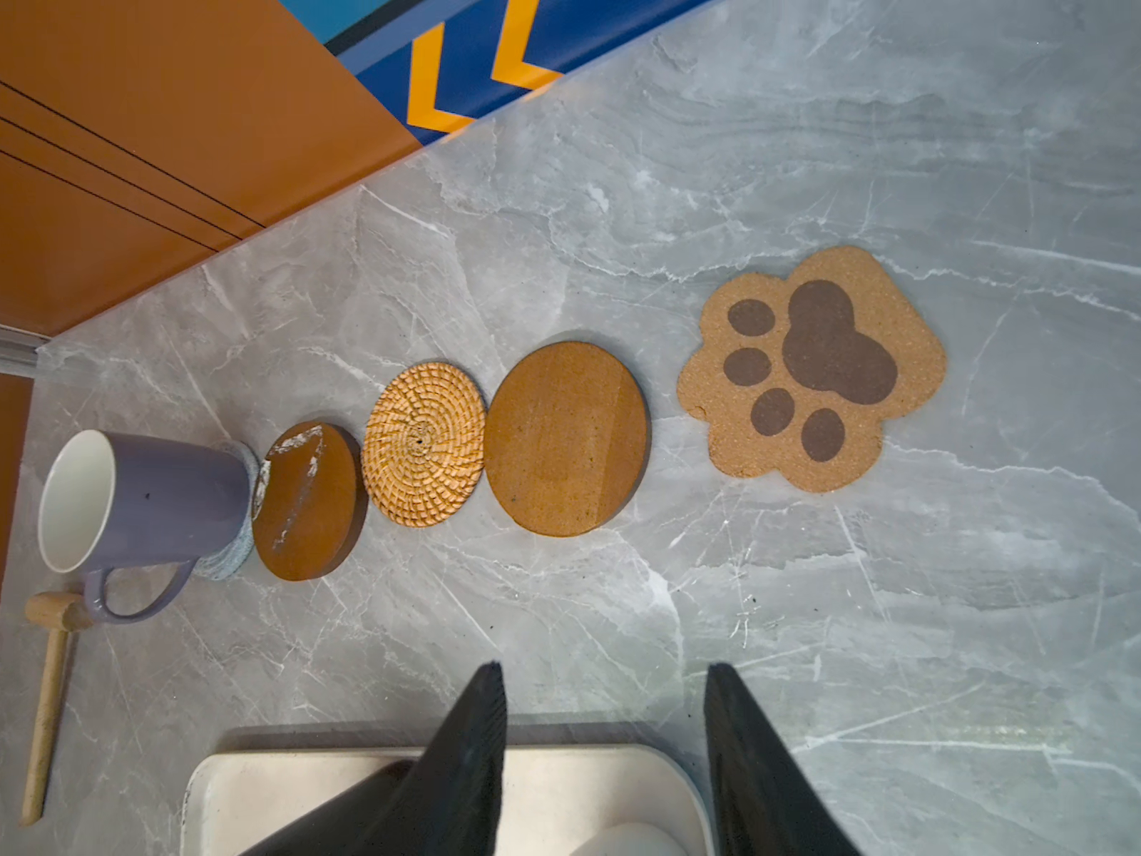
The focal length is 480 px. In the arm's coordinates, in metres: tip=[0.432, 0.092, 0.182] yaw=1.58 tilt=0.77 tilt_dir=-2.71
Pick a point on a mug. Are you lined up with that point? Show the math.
Mug: pixel (141, 501)
Going straight down, the gripper lands at: (736, 596)
Offset right in the picture ≈ -0.372 m
Offset up in the picture ≈ 0.045 m
Picture right, in the arm's axes = (cos(yaw), sin(yaw)) = (cos(1.58), sin(1.58)) = (-0.009, 1.000)
Picture up, in the arm's axes = (-sin(yaw), cos(yaw)) = (-1.000, -0.009)
Move = offset right × picture right + offset up × picture up = -0.372 × (-0.009, 1.000) + 0.045 × (-1.000, -0.009) = (-0.042, -0.372) m
Goal = tip + move = (0.432, 0.092) + (-0.042, -0.372) = (0.390, -0.280) m
Distance to move = √((-0.042)² + (-0.372)²) = 0.374 m
Lined up (within 0.02 m)? 0.374 ≥ 0.02, so no
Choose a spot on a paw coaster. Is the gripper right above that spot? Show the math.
Paw coaster: pixel (821, 358)
Going straight down, the gripper lands at: (736, 596)
Offset right in the picture ≈ 0.048 m
Offset up in the picture ≈ 0.112 m
Picture right, in the arm's axes = (cos(yaw), sin(yaw)) = (cos(1.58), sin(1.58)) = (-0.009, 1.000)
Picture up, in the arm's axes = (-sin(yaw), cos(yaw)) = (-1.000, -0.009)
Move = offset right × picture right + offset up × picture up = 0.048 × (-0.009, 1.000) + 0.112 × (-1.000, -0.009) = (-0.112, 0.047) m
Goal = tip + move = (0.432, 0.092) + (-0.112, 0.047) = (0.320, 0.139) m
Distance to move = √((-0.112)² + 0.047²) = 0.121 m
Lined up (within 0.02 m)? 0.121 ≥ 0.02, so no
